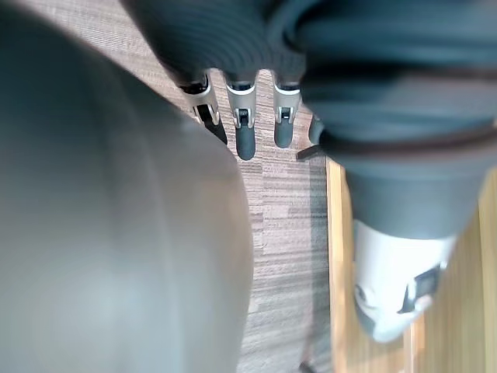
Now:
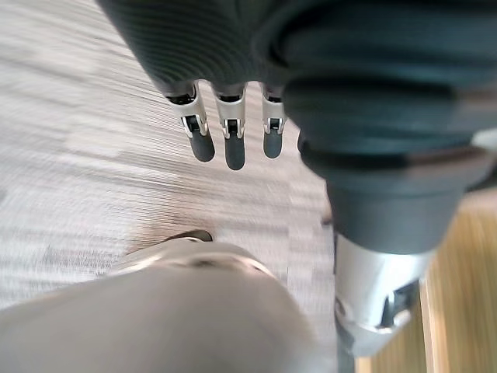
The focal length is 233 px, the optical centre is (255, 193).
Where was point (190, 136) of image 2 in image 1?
moved
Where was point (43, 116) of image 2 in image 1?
out of view
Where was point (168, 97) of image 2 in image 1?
on the gripper
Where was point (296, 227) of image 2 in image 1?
[266, 168]
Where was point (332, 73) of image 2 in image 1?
on the gripper
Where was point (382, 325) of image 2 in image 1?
on the gripper
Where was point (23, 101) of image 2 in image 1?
out of view
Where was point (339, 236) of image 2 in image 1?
on the gripper
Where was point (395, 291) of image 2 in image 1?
on the gripper
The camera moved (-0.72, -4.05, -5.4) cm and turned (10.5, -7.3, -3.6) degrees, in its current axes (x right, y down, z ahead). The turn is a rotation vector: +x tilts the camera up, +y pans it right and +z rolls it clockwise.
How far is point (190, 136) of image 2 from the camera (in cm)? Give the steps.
Same point in image 1: it moved, so can't triangulate
Depth by eye: about 15.1 cm
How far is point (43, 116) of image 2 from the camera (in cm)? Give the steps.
Same point in image 1: out of view, so can't triangulate
Depth by eye: about 49.0 cm
